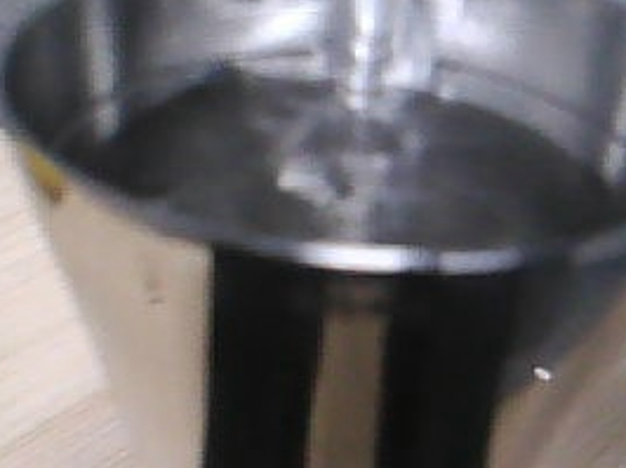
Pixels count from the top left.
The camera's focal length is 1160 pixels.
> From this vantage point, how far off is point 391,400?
6.7 centimeters from the camera.
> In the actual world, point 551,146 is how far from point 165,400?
Around 4.4 centimeters.
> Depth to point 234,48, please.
Point 234,48 sits about 10.0 centimeters away.
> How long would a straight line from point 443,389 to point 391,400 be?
approx 0.3 centimeters
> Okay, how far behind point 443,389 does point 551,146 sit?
About 3.3 centimeters further away.
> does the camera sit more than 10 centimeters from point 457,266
no
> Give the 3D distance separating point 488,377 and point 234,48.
My estimate is 4.3 centimeters.
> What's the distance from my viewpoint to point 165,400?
Close to 7.5 centimeters.
